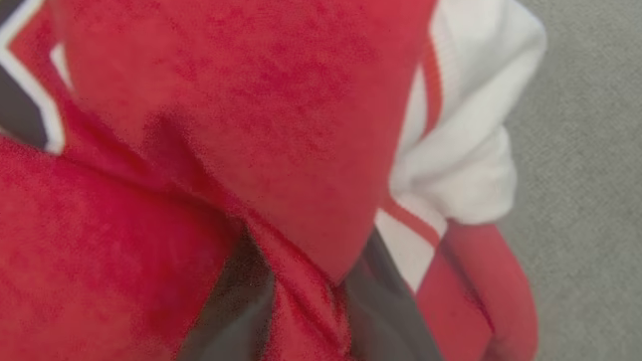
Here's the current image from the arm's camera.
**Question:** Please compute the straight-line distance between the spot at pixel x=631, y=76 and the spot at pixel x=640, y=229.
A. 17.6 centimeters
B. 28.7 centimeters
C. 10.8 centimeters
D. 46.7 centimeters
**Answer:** C

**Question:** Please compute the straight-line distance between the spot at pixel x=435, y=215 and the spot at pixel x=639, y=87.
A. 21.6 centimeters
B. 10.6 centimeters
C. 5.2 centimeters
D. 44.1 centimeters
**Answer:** A

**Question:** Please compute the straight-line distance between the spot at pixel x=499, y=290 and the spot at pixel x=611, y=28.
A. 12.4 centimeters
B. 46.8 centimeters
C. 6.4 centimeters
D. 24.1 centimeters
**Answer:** D

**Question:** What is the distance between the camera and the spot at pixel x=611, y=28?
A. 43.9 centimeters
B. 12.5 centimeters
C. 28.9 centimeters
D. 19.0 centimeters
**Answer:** C

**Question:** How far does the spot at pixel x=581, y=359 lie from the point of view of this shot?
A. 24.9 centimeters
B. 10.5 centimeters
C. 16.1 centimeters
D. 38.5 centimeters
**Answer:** C

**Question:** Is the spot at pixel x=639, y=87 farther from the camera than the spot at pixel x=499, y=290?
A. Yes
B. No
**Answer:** A

